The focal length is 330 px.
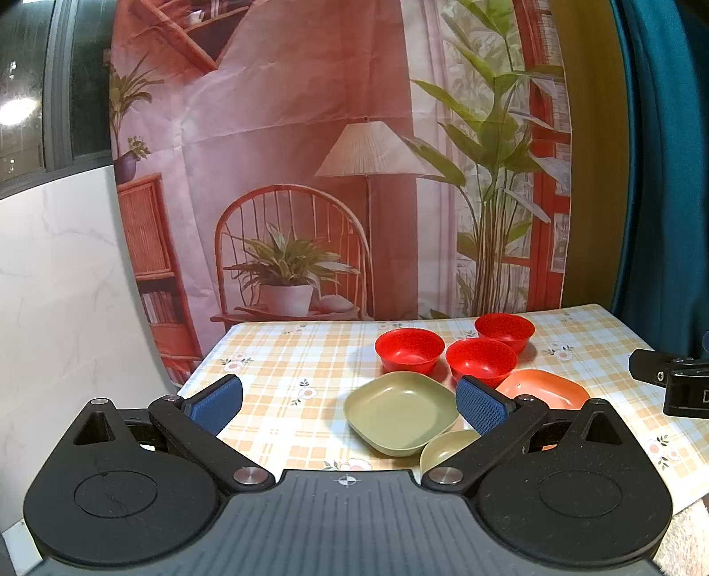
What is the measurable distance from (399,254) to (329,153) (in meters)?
0.260

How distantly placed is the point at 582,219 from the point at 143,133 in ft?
3.515

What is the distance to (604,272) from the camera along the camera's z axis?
686mm

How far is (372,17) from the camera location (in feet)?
1.599

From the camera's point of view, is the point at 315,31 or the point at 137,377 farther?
the point at 137,377

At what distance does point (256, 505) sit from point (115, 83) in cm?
99.7

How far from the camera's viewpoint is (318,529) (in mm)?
45

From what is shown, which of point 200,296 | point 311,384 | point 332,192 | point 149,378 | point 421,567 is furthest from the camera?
point 149,378

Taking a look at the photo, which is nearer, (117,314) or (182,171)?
(182,171)

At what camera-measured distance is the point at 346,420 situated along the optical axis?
15.33 inches

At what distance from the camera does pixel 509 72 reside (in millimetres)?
497

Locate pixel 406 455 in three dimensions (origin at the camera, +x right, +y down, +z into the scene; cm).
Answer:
(6.7, 17.8, 34.0)

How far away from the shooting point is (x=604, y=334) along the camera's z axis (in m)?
0.515

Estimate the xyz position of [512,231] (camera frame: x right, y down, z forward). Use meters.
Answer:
(0.355, -0.139, 0.641)

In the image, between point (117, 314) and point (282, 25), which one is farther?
point (117, 314)

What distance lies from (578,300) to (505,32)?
658mm

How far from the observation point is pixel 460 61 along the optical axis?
19.99 inches

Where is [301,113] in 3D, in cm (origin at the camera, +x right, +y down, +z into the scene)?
(-9.1, -37.0, 59.7)

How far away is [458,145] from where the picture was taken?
58.6 centimetres

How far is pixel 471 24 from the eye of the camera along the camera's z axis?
1.521 feet

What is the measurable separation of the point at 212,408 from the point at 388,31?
0.700 m

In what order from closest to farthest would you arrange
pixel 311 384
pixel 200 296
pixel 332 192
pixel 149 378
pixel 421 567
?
pixel 421 567 → pixel 311 384 → pixel 332 192 → pixel 200 296 → pixel 149 378

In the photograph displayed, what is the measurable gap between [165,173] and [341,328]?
0.560 meters
